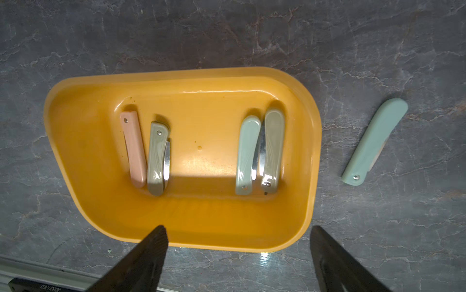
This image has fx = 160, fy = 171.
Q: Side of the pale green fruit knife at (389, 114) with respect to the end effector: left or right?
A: Looks like right.
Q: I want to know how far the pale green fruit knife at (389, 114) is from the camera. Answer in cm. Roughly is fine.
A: The depth is 17 cm.
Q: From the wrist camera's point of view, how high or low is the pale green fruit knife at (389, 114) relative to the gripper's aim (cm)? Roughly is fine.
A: Go 4 cm up.
